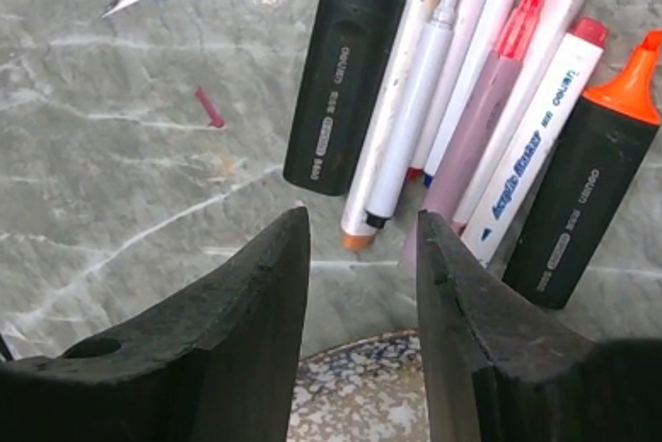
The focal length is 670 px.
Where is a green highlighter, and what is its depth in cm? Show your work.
Pixel: (360, 5)
Opposite edges: (311, 36), (388, 59)
Size in the image = √((388 - 311)² + (59 - 36)²) = 80 px
True size ≈ 2.7 cm
Distance = focal length · true size / size in the image = 670 · 2.7 / 80 = 22.6 cm
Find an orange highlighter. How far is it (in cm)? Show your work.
Pixel: (615, 120)
Opposite edges: (558, 146), (629, 183)
Size in the image = √((629 - 558)² + (183 - 146)²) = 80 px
True size ≈ 2.6 cm
Distance = focal length · true size / size in the image = 670 · 2.6 / 80 = 21.8 cm
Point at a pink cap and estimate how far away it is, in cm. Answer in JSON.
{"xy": [587, 28], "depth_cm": 21.3}
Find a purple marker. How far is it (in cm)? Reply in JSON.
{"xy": [500, 70], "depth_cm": 21.5}
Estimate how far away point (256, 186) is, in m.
0.25
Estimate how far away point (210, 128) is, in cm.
25.0
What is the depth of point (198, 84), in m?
0.25
